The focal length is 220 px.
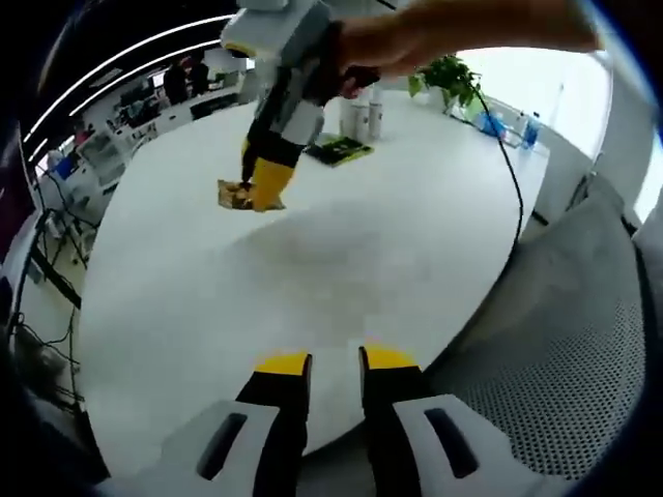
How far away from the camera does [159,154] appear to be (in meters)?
0.47

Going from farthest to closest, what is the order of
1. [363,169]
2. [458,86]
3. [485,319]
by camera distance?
[458,86] → [363,169] → [485,319]

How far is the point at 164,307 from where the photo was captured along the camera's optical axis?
16.9cm

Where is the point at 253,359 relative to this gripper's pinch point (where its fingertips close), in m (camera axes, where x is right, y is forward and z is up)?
(-0.062, 0.023, -0.036)

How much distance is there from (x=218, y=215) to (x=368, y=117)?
33.8cm

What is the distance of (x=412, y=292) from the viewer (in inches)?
7.56

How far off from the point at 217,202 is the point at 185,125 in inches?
31.92

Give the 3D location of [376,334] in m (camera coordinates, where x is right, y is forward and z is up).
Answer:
(0.033, 0.166, -0.070)

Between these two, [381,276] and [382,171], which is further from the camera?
[382,171]

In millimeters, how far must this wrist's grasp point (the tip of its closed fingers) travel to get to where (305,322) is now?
54

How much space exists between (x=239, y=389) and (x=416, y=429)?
0.460 ft

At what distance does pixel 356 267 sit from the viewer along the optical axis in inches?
8.28

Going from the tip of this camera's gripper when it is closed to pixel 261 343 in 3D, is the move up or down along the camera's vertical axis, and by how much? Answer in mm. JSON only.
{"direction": "down", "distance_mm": 25}

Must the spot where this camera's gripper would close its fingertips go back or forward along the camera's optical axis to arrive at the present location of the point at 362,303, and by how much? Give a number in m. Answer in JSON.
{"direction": "forward", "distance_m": 0.060}

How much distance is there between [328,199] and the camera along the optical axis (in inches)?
11.13

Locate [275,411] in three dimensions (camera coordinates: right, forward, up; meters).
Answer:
(-0.019, 0.054, -0.051)

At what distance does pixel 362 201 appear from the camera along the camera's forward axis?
28.1 cm

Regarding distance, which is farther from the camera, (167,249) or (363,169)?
(363,169)

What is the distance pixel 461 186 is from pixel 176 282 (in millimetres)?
437

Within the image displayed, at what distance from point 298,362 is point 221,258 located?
16.9 cm

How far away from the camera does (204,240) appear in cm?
23.1

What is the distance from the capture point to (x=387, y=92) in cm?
107.5

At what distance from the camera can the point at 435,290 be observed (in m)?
0.19

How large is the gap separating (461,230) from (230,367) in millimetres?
294

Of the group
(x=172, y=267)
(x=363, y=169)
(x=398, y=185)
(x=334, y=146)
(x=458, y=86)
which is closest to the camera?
(x=172, y=267)

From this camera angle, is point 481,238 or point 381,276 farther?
point 481,238

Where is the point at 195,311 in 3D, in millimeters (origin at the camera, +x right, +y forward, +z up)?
(-132, 171, -59)
